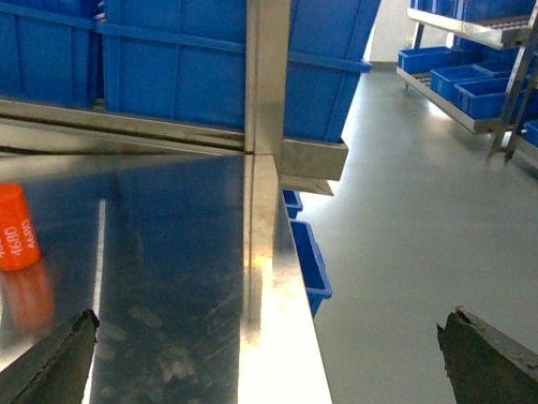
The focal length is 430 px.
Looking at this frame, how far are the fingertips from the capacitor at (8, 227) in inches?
Around 15.9 inches
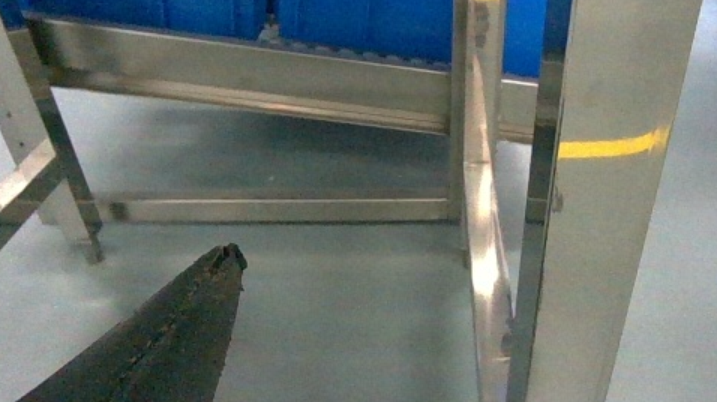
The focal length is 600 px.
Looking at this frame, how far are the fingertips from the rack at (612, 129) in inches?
Around 4.4 inches
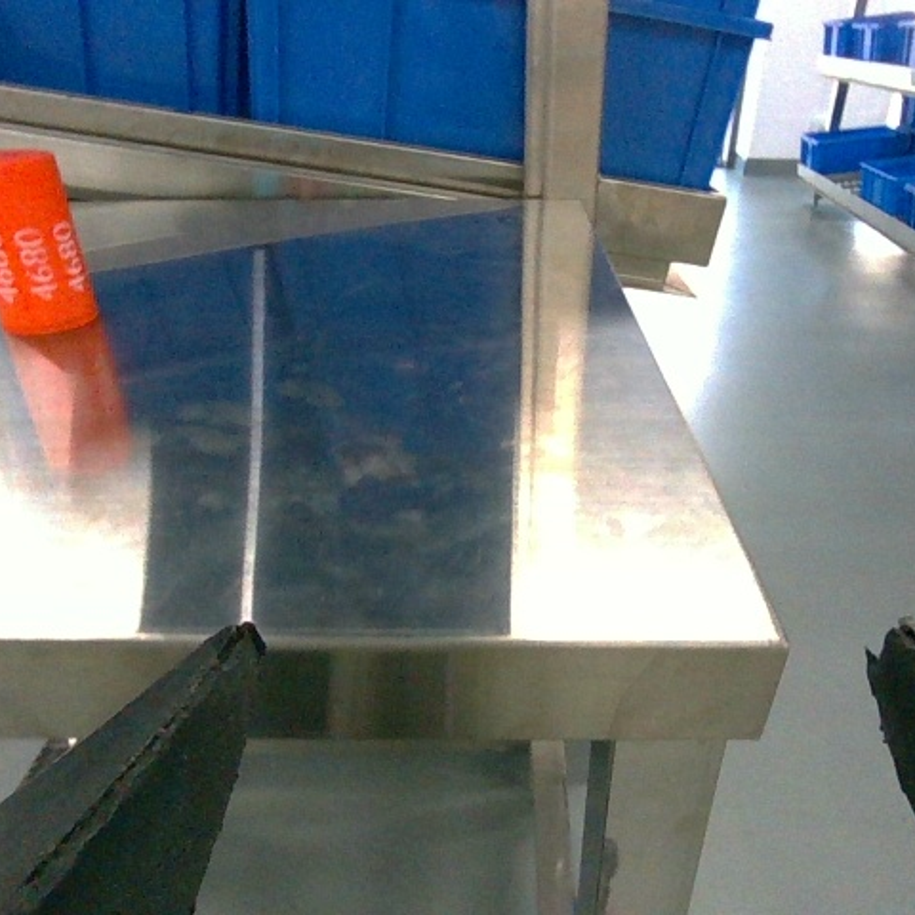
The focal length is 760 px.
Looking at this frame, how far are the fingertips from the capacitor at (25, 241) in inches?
Around 15.0 inches
